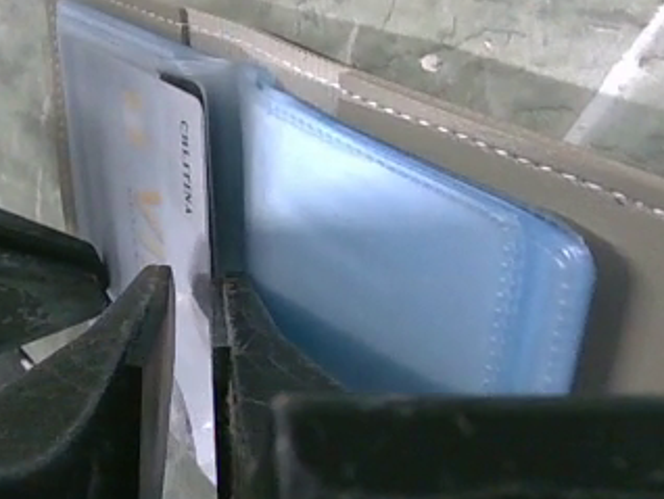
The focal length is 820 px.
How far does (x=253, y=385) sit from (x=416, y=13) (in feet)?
0.20

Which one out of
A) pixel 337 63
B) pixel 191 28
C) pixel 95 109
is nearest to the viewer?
pixel 337 63

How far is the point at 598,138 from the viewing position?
105 millimetres

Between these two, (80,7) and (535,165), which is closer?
(535,165)

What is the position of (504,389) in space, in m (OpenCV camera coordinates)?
(0.022, 0.018, 0.114)

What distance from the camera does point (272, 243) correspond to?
142 millimetres

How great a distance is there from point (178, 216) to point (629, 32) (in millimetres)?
87

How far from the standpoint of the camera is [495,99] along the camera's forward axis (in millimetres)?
114

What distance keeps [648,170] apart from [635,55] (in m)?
0.01

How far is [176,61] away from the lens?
0.472 feet

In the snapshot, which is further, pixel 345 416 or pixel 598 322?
pixel 598 322

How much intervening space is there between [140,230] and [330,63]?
6.2 cm

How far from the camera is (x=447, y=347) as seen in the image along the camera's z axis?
11.9 cm

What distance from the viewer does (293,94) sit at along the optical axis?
13.3 centimetres

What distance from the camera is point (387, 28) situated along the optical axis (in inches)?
4.87

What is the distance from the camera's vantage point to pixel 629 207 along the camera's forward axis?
3.98 inches

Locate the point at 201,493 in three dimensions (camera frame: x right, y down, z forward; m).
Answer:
(-0.033, 0.061, 0.208)

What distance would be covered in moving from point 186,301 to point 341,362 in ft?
0.13

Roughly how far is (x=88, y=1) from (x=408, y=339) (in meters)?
0.11

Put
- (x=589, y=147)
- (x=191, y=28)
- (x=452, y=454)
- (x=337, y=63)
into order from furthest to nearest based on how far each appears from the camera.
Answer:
1. (x=191, y=28)
2. (x=337, y=63)
3. (x=589, y=147)
4. (x=452, y=454)

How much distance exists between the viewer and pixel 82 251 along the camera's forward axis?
18.7 cm

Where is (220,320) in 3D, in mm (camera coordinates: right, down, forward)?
(-16, 10, 115)
